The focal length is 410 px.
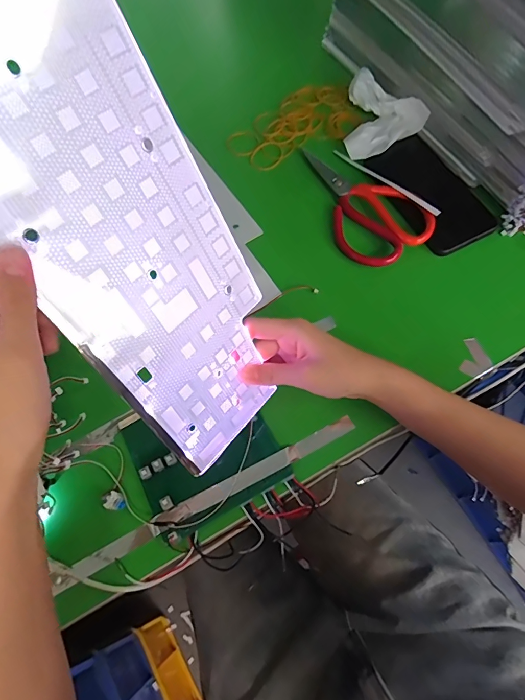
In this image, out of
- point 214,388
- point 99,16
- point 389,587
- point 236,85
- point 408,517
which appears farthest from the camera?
point 236,85

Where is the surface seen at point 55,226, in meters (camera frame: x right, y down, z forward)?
(-0.108, -0.064, 0.214)

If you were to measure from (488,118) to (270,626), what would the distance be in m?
0.582

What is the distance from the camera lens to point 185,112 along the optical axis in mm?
1388

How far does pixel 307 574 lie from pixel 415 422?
0.286 metres

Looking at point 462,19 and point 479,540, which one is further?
point 479,540

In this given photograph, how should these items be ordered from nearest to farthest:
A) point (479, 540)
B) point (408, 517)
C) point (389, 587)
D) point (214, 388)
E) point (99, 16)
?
point (99, 16)
point (214, 388)
point (389, 587)
point (408, 517)
point (479, 540)

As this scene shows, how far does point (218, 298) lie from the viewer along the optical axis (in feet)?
0.962

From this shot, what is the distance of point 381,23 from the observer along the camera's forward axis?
1.555 feet

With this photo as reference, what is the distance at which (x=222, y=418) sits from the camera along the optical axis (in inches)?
12.79

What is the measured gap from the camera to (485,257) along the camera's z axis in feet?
1.658

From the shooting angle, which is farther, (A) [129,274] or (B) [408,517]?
(B) [408,517]

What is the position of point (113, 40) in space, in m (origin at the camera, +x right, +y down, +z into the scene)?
(-0.077, -0.159, 0.211)

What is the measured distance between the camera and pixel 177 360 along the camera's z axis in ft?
0.925

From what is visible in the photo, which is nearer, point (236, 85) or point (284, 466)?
point (284, 466)

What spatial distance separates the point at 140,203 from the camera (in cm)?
24.1

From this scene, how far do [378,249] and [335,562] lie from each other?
356 mm

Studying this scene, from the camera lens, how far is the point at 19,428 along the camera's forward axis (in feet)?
0.644

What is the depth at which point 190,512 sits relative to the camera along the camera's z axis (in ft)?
1.126

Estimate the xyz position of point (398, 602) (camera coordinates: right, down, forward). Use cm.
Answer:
(14.0, 25.9, 42.1)

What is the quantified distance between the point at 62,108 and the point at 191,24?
1.252 m

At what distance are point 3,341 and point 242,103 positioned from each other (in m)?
1.364

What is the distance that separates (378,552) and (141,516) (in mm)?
267
